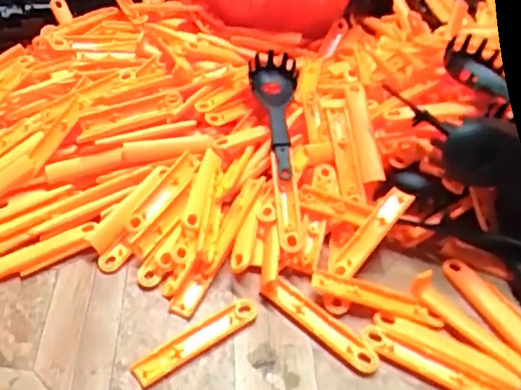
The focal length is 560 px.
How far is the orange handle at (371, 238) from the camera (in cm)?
34.4
